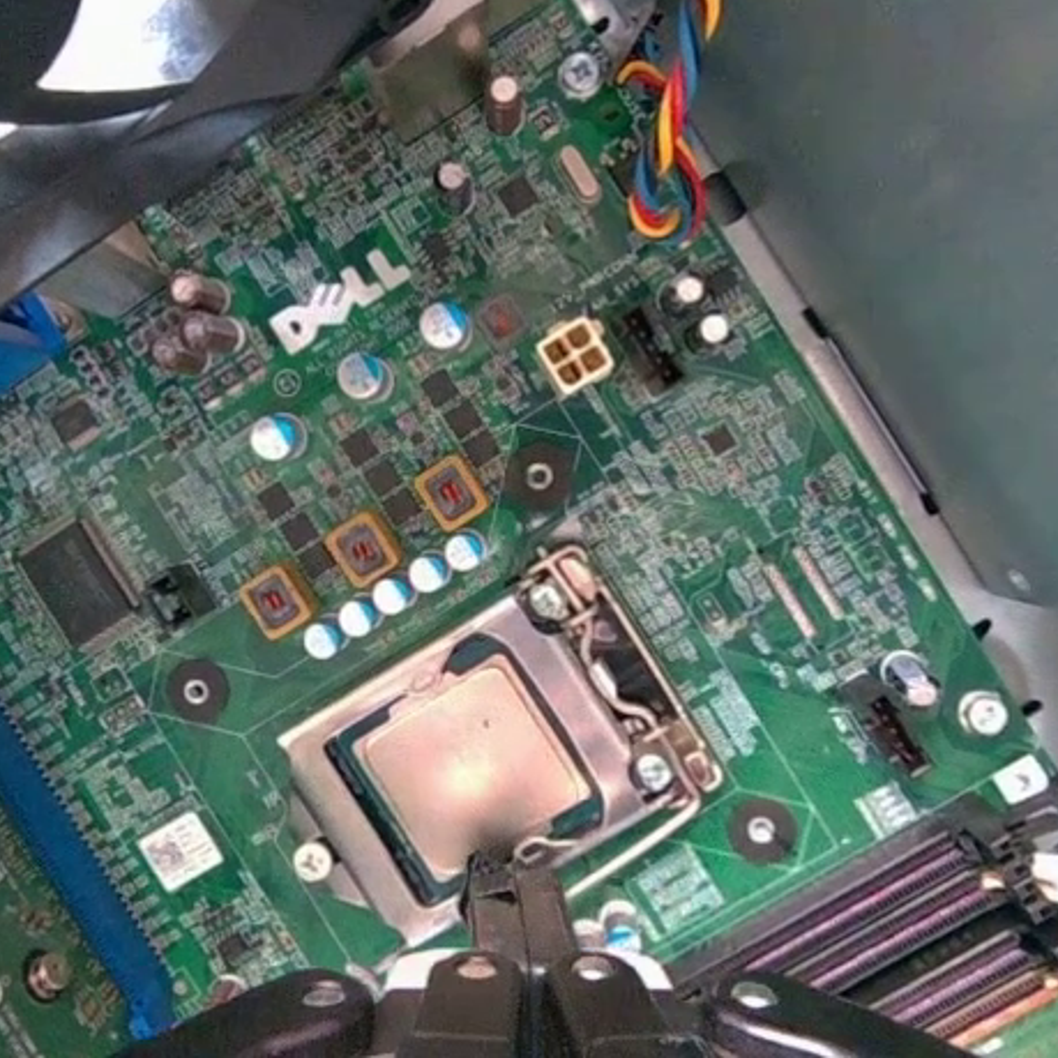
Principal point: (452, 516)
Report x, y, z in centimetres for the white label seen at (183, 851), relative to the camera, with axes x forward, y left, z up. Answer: (17.3, 5.2, -6.4)
